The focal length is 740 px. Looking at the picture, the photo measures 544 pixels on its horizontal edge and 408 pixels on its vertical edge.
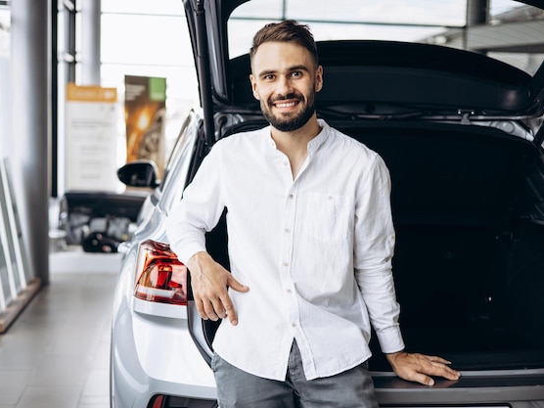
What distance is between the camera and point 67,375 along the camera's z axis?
3596 millimetres

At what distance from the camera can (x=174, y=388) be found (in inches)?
69.0

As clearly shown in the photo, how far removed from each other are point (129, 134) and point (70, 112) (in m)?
1.59

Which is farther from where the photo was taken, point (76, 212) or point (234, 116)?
point (76, 212)

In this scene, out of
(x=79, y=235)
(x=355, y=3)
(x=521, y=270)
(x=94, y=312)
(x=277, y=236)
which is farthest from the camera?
(x=79, y=235)

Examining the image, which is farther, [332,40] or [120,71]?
[120,71]

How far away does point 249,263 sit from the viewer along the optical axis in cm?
175

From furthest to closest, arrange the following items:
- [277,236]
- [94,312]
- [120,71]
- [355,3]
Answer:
1. [120,71]
2. [94,312]
3. [355,3]
4. [277,236]

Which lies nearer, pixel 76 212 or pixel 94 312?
pixel 94 312

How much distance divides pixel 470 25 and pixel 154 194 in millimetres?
1622

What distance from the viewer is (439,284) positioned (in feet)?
9.24

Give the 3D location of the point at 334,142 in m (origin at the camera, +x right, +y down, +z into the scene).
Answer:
(0.15, -0.15, 1.80)

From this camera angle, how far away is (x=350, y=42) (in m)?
2.26

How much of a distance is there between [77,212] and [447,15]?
17.2ft

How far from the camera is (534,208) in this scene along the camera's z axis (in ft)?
8.38

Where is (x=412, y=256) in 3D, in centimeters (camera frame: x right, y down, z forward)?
(53, 20, 280)

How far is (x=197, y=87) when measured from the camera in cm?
222

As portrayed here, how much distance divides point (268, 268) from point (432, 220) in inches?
47.4

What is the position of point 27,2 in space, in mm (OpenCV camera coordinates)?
(-1815, -1499, 5514)

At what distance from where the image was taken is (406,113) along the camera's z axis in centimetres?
238

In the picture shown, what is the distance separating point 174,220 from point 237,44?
593mm

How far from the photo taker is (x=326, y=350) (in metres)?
1.69

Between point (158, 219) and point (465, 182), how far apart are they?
117 centimetres
